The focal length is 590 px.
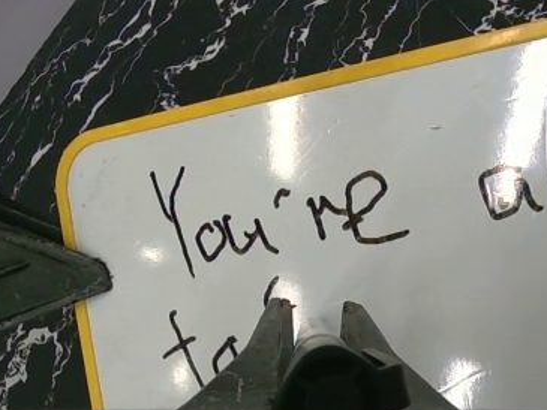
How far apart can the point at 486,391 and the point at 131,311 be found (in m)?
0.15

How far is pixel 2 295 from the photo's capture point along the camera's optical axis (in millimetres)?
268

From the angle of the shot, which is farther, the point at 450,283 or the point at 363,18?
the point at 363,18

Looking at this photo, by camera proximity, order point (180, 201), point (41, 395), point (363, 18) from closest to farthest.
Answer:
point (180, 201) → point (41, 395) → point (363, 18)

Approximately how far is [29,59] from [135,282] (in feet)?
1.73

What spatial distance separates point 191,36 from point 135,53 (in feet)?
0.21

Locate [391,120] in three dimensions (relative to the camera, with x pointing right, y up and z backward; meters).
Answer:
(0.042, 0.030, -0.208)

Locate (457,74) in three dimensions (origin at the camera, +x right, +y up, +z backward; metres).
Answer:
(0.063, 0.044, -0.197)

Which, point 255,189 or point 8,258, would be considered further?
point 8,258

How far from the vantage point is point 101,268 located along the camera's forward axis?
26.4 centimetres

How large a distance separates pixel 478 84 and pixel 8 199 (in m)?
0.22

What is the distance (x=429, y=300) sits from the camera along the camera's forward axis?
20.3cm

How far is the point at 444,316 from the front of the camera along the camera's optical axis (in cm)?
20.0

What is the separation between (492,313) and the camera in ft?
0.63

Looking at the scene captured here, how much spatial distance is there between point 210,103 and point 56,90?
1.452 ft

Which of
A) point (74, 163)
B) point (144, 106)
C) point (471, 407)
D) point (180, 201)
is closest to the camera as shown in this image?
point (471, 407)

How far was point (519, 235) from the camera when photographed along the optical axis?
189 mm

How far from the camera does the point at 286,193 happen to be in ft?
0.74

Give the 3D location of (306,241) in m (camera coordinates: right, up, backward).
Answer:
(0.013, -0.014, -0.224)

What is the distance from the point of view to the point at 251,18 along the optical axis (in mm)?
556

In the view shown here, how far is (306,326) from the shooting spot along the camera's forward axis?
22.4cm

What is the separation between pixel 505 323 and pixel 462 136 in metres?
0.07
